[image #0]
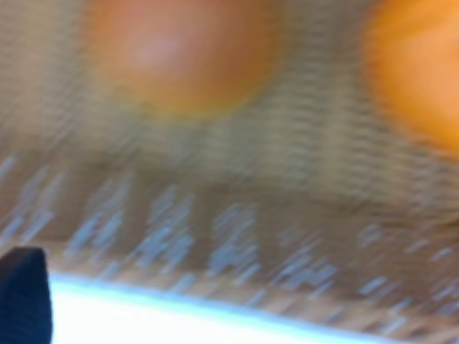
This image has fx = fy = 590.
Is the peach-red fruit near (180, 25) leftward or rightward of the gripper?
left

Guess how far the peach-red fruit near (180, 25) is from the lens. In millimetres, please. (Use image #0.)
199 millimetres

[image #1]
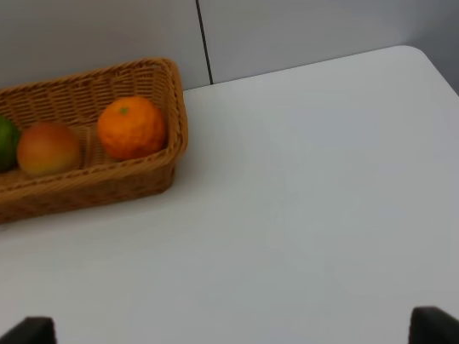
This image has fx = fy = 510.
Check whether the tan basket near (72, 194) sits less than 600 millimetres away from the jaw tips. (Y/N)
Y

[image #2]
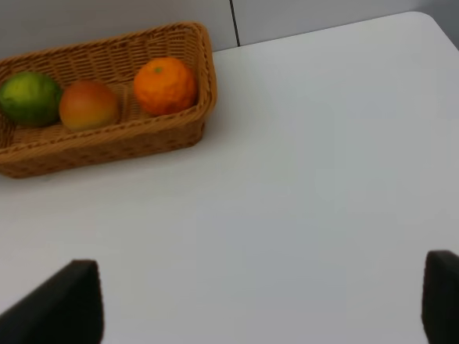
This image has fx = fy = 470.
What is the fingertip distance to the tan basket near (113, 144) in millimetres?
412 millimetres

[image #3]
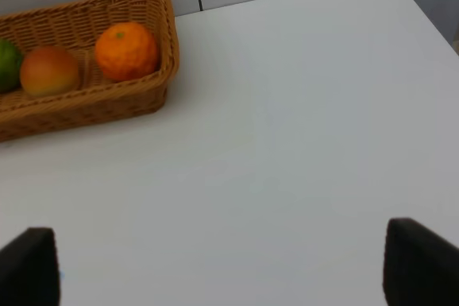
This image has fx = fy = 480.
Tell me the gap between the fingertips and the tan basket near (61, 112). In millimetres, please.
412 millimetres

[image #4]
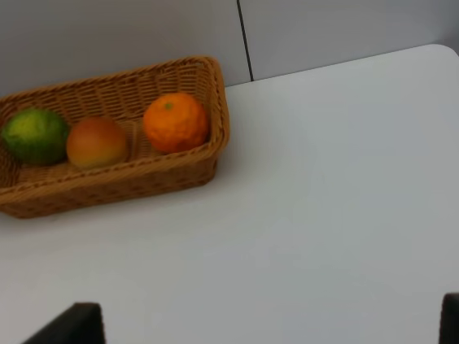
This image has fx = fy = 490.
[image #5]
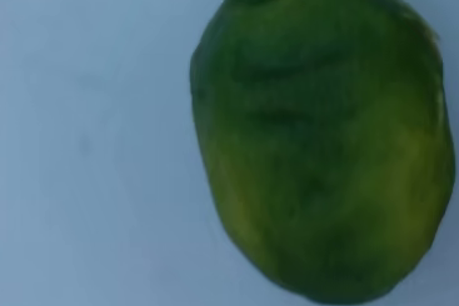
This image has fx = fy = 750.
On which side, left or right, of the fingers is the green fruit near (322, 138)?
right

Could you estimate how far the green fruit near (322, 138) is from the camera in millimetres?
190 millimetres

